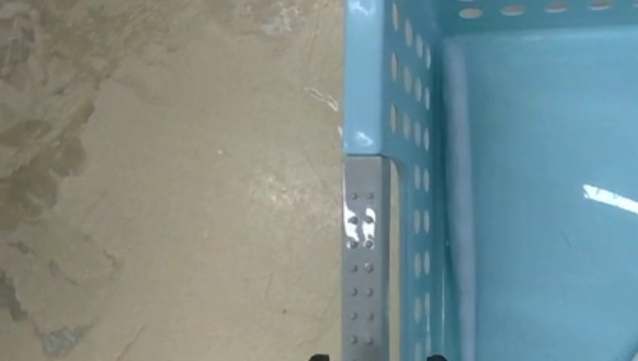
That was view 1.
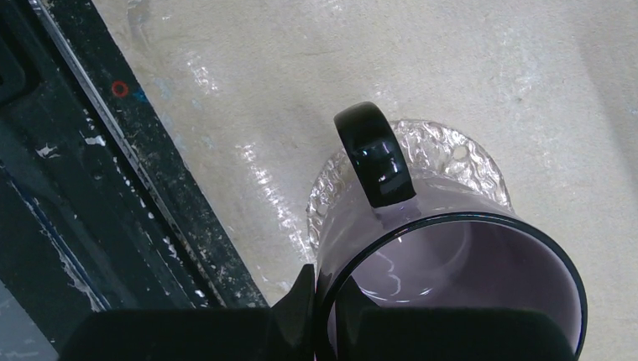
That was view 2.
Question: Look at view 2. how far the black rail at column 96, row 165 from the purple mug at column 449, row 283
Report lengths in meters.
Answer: 0.203 m

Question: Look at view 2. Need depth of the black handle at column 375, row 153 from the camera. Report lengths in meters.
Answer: 0.107 m

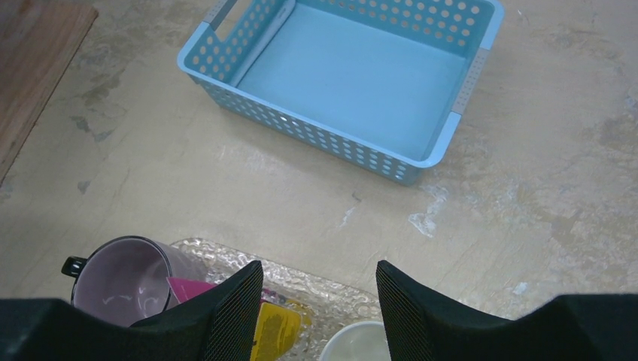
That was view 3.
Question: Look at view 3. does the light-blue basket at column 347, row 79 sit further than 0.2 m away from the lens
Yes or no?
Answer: yes

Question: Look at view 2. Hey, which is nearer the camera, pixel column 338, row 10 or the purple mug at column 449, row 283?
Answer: the purple mug at column 449, row 283

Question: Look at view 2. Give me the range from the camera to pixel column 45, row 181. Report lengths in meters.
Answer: 0.218 m

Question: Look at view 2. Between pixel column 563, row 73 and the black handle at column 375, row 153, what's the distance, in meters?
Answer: 0.146 m

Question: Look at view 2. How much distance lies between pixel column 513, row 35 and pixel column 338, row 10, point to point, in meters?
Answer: 0.092 m

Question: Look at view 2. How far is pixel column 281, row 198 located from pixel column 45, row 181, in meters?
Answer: 0.139 m

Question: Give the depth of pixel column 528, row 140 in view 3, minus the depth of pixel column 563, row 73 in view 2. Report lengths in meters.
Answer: 0.186 m

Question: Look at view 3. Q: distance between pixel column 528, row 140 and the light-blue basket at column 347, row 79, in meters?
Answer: 0.226 m

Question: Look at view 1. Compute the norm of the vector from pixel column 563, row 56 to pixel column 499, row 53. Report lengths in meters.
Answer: 0.024 m

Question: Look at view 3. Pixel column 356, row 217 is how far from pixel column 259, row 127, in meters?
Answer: 0.168 m

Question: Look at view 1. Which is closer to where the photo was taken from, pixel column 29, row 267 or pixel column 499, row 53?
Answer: pixel column 499, row 53

